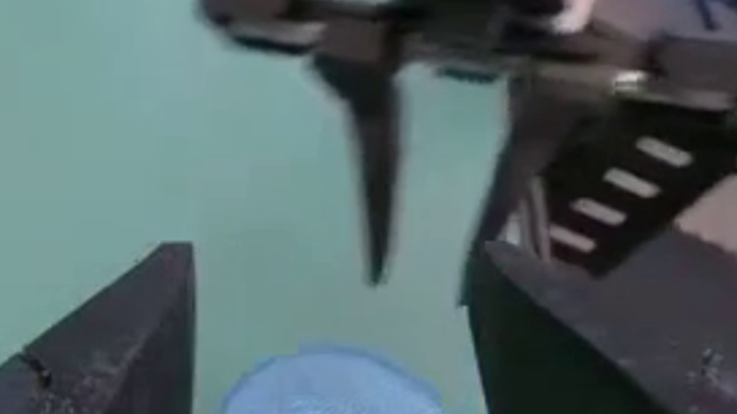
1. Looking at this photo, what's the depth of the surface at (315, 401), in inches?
14.6 inches
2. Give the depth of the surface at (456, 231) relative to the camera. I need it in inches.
21.9 inches
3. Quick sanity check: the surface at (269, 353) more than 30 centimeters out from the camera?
yes
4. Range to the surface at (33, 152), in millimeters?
428 millimeters
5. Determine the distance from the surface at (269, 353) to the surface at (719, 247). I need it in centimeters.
165.6 centimeters
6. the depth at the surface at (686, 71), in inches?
11.7 inches
